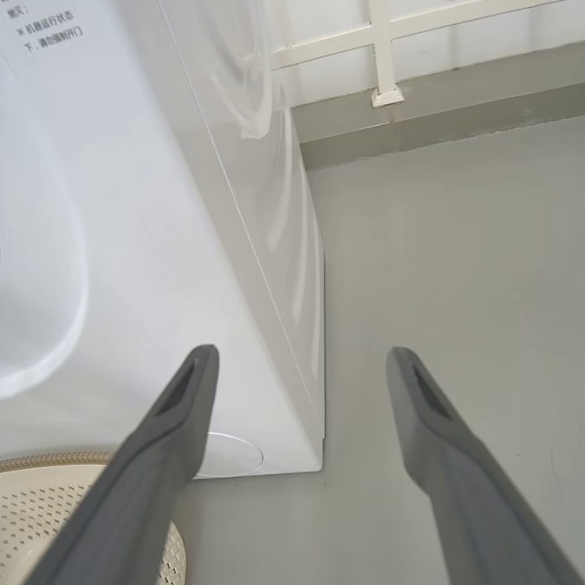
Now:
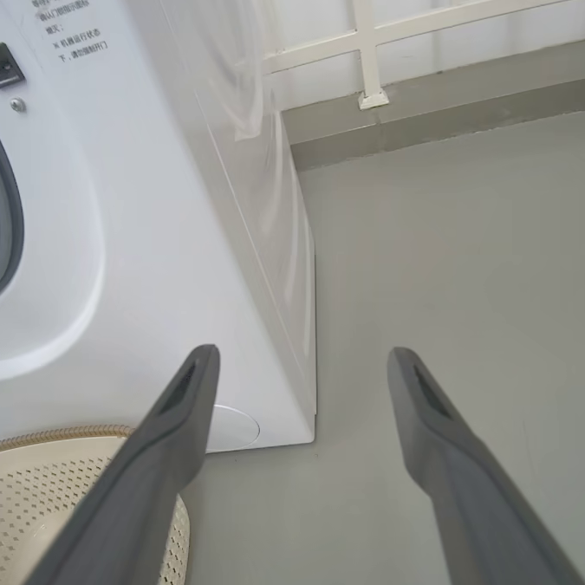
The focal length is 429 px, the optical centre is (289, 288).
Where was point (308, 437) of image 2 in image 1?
[315, 465]
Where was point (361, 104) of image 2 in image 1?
[374, 101]
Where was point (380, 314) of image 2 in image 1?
[394, 328]
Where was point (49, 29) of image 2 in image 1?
[12, 12]
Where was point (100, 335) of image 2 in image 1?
[86, 360]
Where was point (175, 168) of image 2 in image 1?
[166, 179]
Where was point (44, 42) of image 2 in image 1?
[6, 28]
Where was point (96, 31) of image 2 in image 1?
[68, 14]
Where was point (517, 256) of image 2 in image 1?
[542, 268]
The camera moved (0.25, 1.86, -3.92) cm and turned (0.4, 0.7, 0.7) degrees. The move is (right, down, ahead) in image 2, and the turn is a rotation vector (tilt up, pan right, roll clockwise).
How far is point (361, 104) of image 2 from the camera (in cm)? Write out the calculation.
Match in image 1: (374, 101)
Lens distortion: small
Without the rotation = (374, 101) rotated by (-0.4, -0.7, -0.7) degrees = (366, 104)
Parallax in x = 366 − 361 = 5 px, too small to triangulate
Depth ≈ 96.0 cm
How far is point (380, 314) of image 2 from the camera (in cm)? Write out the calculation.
Match in image 1: (394, 328)
Lens distortion: small
Without the rotation = (394, 328) rotated by (-0.4, -0.7, -0.7) degrees = (389, 330)
Parallax in y = 330 − 314 = 16 px
Pixels from centre = 330 − 288 = 42 px
Depth = (focal length × move down − pixels from centre × move ahead) / parallax = (429 × 1.86 − 42 × (-3.92)) / 16 = (797.94 − (-164.64)) / 16 = 962.58 / 16 = 60.2 cm
